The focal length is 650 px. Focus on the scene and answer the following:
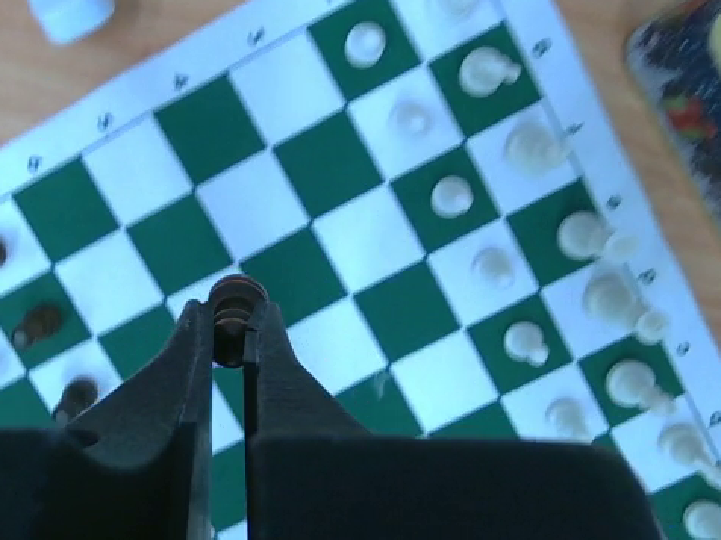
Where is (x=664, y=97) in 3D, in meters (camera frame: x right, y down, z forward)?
(0.120, -0.069, 0.276)

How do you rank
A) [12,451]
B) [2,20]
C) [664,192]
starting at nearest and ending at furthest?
1. [12,451]
2. [2,20]
3. [664,192]

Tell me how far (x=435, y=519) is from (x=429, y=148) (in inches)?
10.26

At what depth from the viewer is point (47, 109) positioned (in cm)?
26.2

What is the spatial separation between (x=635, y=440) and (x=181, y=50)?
268 mm

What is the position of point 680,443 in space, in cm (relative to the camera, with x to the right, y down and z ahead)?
(14.1, 7.7, 32.1)

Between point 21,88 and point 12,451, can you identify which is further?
point 21,88

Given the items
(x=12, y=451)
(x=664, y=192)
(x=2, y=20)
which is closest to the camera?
(x=12, y=451)

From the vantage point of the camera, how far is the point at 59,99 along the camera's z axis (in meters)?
0.262

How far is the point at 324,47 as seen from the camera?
27.0 cm

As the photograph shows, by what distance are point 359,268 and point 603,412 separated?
0.130 m

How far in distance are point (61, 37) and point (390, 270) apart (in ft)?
0.549

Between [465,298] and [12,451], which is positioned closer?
[12,451]

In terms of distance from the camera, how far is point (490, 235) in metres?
0.295

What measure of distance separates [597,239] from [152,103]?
0.652 ft

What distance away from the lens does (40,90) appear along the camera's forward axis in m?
0.260

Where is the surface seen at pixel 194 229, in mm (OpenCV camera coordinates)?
(-73, -18, 280)

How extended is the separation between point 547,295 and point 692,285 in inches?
2.52

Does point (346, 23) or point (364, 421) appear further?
point (364, 421)

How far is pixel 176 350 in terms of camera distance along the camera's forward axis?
107 mm

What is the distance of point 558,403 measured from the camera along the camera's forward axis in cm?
31.4

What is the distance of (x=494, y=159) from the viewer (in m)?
0.288

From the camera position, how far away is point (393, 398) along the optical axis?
1.004ft
